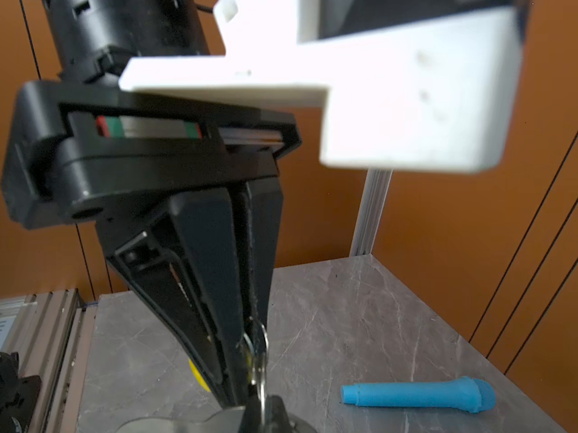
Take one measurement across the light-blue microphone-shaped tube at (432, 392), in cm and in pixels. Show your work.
Real size ≈ 23.2 cm
Endpoints: (342, 387), (495, 396)
Size in pixels = √((495 − 342)² + (396 − 387)²) = 153 px
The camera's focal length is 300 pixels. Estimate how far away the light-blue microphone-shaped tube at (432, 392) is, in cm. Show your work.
Depth = focal length × real size / size in pixels = 300 × 23.2 / 153 = 45.5 cm
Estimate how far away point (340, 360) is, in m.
0.552
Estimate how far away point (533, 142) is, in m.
0.473
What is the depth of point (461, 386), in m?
0.473
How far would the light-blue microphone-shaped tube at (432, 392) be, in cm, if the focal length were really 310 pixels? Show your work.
Depth = focal length × real size / size in pixels = 310 × 23.2 / 153 = 47.0 cm
